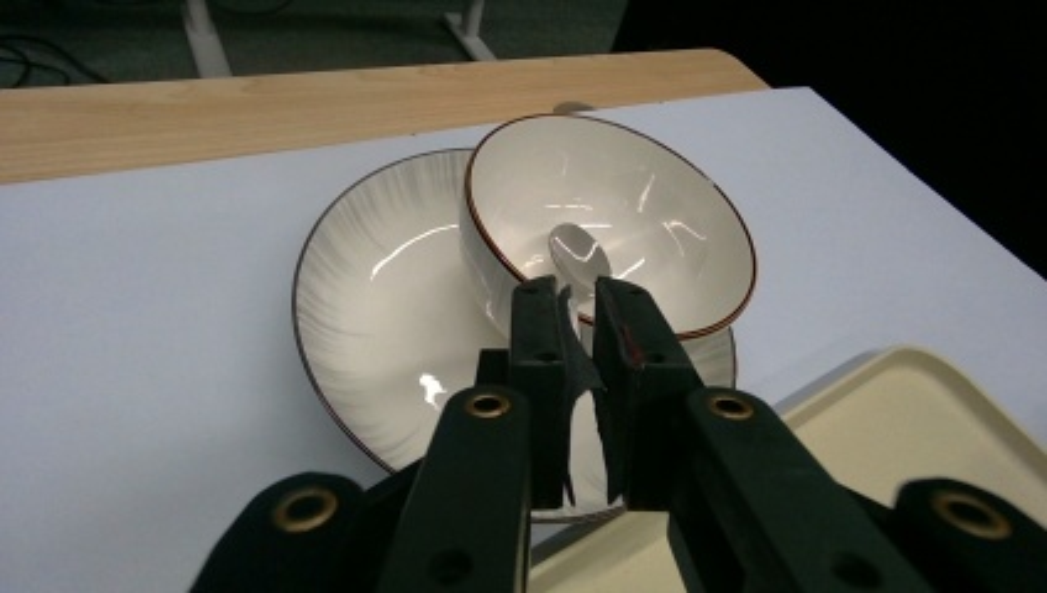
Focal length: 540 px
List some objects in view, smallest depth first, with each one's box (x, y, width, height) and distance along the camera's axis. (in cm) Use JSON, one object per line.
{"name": "white plate", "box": [294, 148, 442, 373], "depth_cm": 22.1}
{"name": "white bowl", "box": [459, 114, 297, 225], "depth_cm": 23.8}
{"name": "beige tray", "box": [528, 346, 519, 247], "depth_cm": 26.9}

